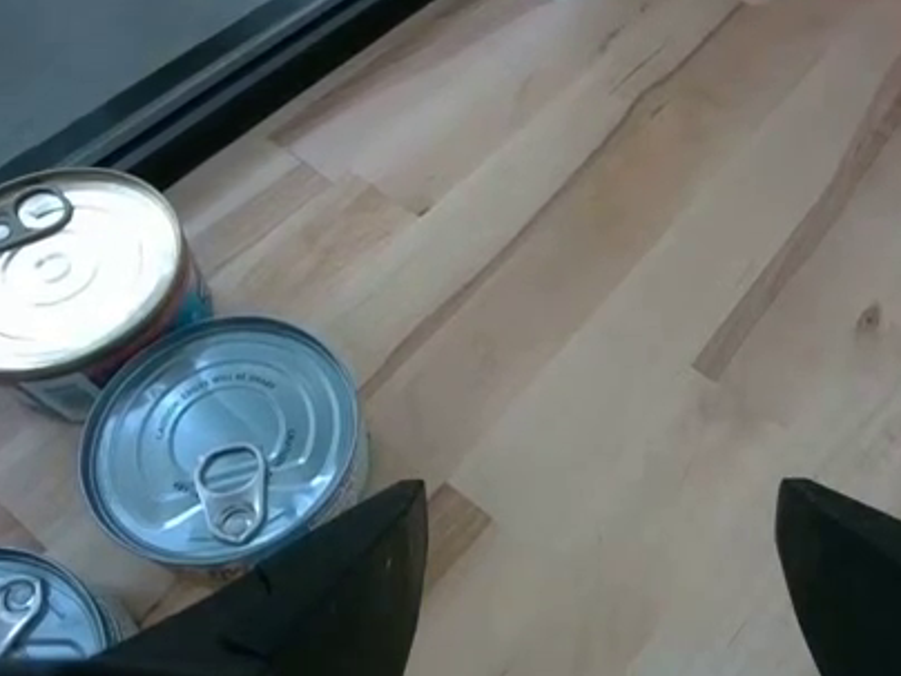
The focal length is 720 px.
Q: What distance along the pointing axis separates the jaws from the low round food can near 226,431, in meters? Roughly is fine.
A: Estimated 0.11 m.
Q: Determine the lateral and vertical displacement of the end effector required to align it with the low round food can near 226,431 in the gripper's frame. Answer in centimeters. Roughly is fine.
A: Move 11 cm left and 4 cm down.
